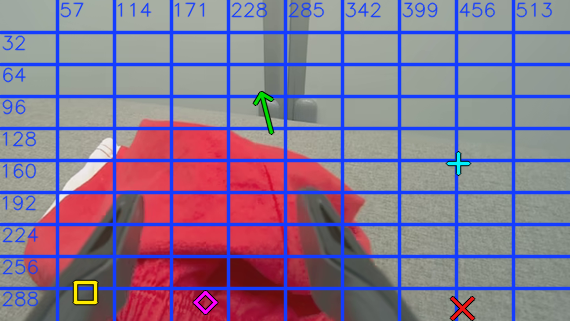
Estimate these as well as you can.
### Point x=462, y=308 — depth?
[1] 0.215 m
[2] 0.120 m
1

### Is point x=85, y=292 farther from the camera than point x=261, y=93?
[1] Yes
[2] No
2

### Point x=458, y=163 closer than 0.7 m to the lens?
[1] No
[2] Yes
2

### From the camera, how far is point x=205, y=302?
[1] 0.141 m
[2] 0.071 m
1

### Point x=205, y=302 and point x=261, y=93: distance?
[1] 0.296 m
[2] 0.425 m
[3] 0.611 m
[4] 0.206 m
3

